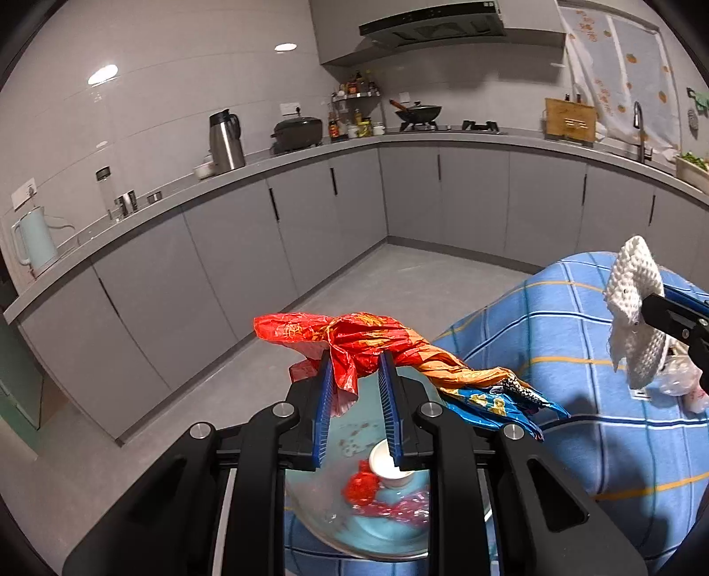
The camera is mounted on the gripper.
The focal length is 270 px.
- Depth reading at the crumpled snack wrapper @ 368,340? [mm]
- about 124 mm
- Depth reading at point 160,145? [mm]
- about 1036 mm
- Depth reading at point 224,265? [mm]
- about 1016 mm
- Depth reading at point 268,330? [mm]
- about 132 mm
- Depth reading at point 567,194? [mm]
- about 1003 mm
- Depth reading at point 393,153? [mm]
- about 1531 mm
